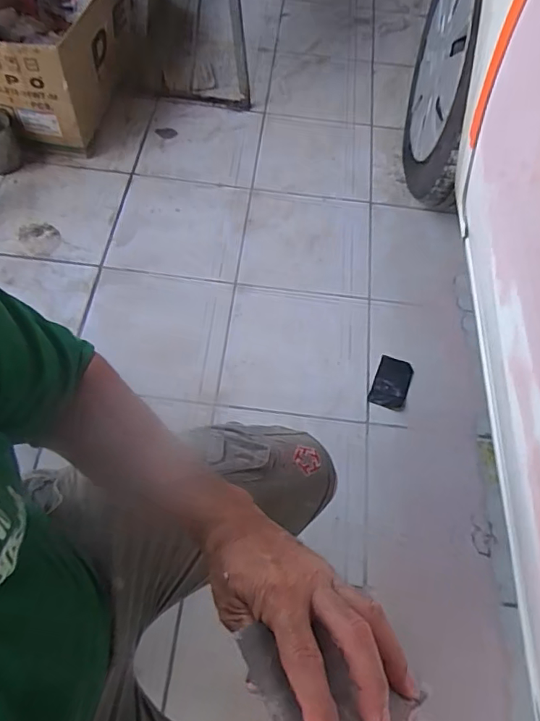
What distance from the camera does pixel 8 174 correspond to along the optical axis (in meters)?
1.31

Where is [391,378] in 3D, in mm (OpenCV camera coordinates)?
(249, 37, 1063)

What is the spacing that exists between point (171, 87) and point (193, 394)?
3.453 ft

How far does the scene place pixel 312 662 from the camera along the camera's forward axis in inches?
12.01

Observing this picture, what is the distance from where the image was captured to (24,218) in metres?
1.25

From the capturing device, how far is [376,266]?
4.002ft

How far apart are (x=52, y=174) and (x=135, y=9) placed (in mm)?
512

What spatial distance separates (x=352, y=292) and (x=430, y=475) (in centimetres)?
44.4

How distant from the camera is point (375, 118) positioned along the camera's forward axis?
59.57 inches

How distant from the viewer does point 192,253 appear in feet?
3.98

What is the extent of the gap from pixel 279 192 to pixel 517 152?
2.296ft

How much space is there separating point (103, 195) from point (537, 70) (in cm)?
97.7

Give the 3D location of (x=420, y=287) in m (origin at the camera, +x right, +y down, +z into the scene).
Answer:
(0.341, -0.164, 1.182)

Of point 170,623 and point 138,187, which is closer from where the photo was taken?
point 170,623

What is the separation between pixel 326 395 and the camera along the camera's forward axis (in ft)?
3.41

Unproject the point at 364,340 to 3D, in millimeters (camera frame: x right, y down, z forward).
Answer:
(204, -42, 1117)

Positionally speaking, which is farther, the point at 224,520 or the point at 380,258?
the point at 380,258

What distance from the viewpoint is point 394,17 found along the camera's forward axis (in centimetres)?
177.9

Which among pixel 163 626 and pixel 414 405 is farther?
pixel 414 405

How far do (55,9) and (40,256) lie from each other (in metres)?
0.86

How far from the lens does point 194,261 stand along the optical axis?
1.20 metres

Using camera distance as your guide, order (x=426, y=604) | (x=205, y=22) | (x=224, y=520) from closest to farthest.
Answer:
(x=224, y=520), (x=426, y=604), (x=205, y=22)

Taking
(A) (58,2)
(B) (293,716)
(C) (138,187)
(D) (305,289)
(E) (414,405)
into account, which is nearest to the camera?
(B) (293,716)
